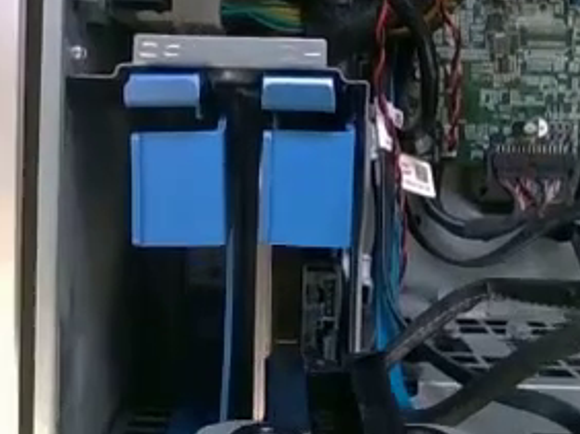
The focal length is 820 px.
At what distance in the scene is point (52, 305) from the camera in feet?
0.579

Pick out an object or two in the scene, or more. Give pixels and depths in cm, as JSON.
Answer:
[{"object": "disk", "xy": [311, 190], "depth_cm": 18.5}]

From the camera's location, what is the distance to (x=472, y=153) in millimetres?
321

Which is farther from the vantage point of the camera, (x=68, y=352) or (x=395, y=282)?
(x=395, y=282)

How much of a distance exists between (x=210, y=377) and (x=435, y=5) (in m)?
0.154

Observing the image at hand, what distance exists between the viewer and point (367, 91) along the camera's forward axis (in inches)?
7.29

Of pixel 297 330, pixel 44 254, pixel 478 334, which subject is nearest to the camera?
pixel 44 254

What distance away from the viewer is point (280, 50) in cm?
18.2

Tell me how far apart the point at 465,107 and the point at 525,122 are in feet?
0.078

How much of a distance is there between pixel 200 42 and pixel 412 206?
168 mm

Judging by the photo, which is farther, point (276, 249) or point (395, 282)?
point (395, 282)

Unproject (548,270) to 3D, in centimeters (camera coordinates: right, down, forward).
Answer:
(10.4, 2.1, 33.8)

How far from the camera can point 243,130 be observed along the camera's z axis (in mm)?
197

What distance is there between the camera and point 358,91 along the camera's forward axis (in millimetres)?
185

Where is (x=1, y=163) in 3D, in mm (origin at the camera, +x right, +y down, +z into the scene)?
(-120, -22, 333)

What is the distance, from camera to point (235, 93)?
19.2cm

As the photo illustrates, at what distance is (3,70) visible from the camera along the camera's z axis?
13.00 inches

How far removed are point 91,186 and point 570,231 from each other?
198 millimetres
